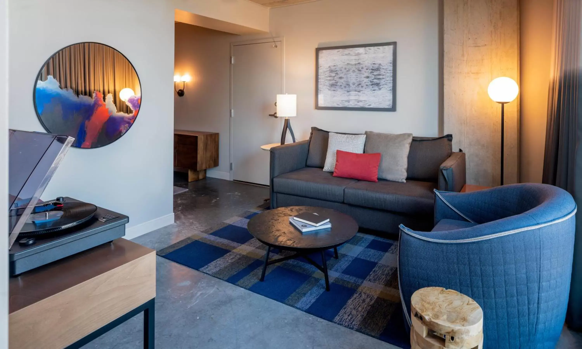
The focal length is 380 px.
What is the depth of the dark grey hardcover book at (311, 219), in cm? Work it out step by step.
Endpoints: (296, 214), (326, 222)
Physical size ≈ 21.2 cm
Size in the image = sqrt((326 - 296)^2 + (222 - 214)^2) = 31 px
Distance from the camera = focal length * physical size / size in the image = 380 * 21.2 / 31 = 259.9 cm
